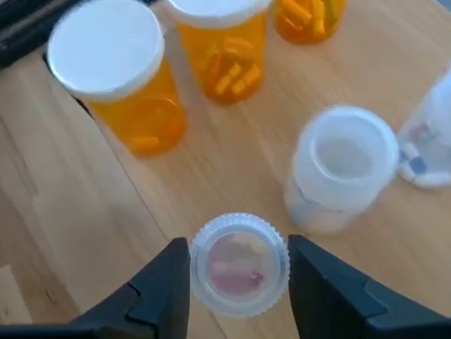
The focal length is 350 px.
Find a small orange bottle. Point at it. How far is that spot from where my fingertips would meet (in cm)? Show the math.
Where the fingertips would meet: at (241, 252), depth ≈ 10.9 cm
Small orange bottle: at (105, 52), depth ≈ 12.9 cm
Forward = object depth - fingertip depth = 12.9 - 10.9 = 2.0 cm
Right of the fingertips ≈ -4.8 cm
Down from the fingertips ≈ -7.0 cm
Distance = √(forward² + right² + down²) = √(2.0² + (-4.8)² + (-7.0)²) = 8.7 cm
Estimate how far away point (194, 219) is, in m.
0.172
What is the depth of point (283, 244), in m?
0.104
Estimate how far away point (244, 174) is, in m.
0.175
